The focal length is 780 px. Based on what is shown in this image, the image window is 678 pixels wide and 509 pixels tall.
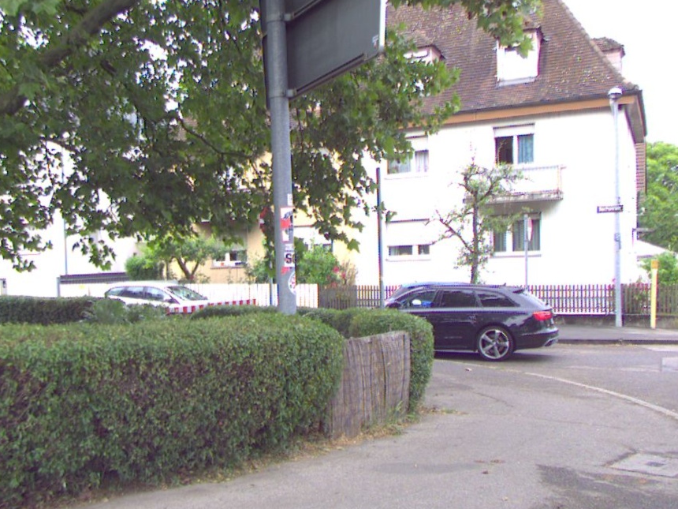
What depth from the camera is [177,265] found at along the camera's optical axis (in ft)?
106

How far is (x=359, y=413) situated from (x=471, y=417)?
1.64 metres

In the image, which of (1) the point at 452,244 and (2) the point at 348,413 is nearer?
(2) the point at 348,413

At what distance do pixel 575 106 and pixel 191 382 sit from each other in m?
23.9

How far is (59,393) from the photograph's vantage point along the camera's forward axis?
4.22 meters

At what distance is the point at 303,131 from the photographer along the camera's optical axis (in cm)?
985

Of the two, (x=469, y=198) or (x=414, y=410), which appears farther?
(x=469, y=198)

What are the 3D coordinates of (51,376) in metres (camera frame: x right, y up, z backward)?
(-1.60, -0.65, -4.16)

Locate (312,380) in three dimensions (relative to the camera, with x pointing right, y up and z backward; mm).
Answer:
(-215, -954, -6153)

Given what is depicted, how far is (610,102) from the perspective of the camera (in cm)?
2639

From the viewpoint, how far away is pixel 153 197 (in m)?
8.87

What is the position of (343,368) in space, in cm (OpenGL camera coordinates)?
(3, -96, -687)

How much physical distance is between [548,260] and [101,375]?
24034 mm

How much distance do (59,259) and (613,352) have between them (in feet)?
83.6

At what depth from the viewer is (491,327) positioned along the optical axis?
51.7 ft

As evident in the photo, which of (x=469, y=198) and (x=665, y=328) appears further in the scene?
(x=469, y=198)

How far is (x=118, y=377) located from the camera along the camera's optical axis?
457 centimetres

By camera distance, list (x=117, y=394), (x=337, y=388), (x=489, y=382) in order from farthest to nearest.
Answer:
(x=489, y=382)
(x=337, y=388)
(x=117, y=394)

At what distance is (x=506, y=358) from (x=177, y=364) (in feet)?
38.5

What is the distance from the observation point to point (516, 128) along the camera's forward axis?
1085 inches

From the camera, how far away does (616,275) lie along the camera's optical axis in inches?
1037

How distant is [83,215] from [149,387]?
738 cm

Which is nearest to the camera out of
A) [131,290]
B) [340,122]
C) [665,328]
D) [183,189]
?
[340,122]
